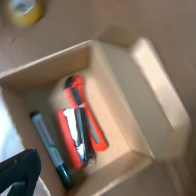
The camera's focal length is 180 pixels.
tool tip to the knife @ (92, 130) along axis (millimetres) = 195
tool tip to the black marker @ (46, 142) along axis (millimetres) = 166
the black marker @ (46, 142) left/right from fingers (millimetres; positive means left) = 134
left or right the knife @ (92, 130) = left
